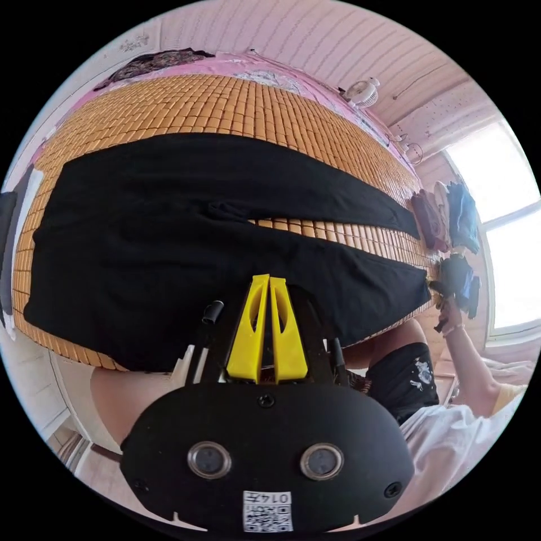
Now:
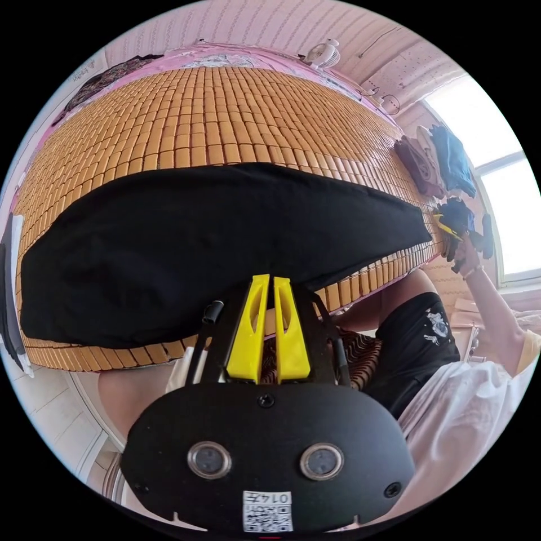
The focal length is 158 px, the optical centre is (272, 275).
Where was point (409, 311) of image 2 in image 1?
[400, 357]
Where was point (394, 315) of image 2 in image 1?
[386, 359]
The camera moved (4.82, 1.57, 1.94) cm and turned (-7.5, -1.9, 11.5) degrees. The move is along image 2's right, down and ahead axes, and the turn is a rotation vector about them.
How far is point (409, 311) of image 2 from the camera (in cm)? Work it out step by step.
Match in image 1: (400, 357)
Lens distortion: too large to triangulate
Depth by eye ≈ 28.4 cm
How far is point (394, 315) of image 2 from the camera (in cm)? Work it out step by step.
Match in image 1: (386, 359)
Lens distortion: too large to triangulate
Depth by eye ≈ 31.0 cm
